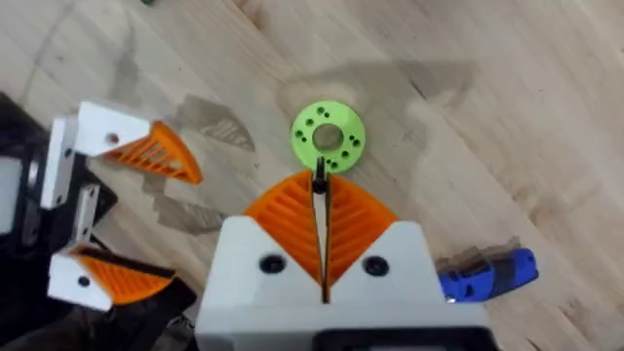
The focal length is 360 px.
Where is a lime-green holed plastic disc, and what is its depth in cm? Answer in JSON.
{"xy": [327, 136], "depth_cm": 43.9}
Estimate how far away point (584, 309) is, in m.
0.481
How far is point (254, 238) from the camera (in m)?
0.130
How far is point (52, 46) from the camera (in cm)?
43.1
